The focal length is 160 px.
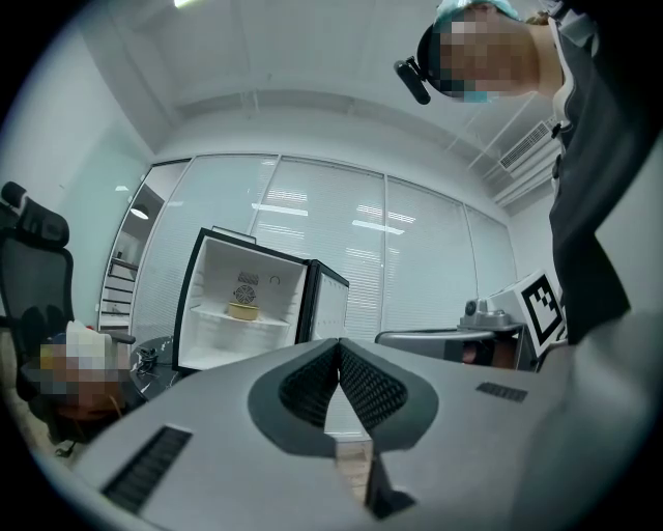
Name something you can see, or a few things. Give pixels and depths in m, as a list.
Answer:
- fridge (206, 302): 0.538 m

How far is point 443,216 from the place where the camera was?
57.32 inches

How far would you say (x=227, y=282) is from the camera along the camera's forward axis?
1.974ft

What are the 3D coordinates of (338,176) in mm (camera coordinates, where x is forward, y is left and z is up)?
(1371, -32, 840)

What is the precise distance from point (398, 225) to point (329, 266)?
728mm

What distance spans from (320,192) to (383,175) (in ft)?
2.30

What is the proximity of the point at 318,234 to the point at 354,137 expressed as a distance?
4.389 feet

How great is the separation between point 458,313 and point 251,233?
6.369 ft

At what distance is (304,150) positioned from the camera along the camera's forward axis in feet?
4.50

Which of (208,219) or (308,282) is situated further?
(208,219)

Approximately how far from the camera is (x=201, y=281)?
47.2 cm

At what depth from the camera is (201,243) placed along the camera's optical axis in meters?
0.40

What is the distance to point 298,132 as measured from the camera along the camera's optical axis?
1.44 meters

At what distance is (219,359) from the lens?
1.498ft

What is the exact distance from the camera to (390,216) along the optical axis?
4.386 ft

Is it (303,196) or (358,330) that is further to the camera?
(303,196)

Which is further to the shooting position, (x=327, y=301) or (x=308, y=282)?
(x=327, y=301)

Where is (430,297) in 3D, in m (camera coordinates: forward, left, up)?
(1.202, -0.816, -0.276)
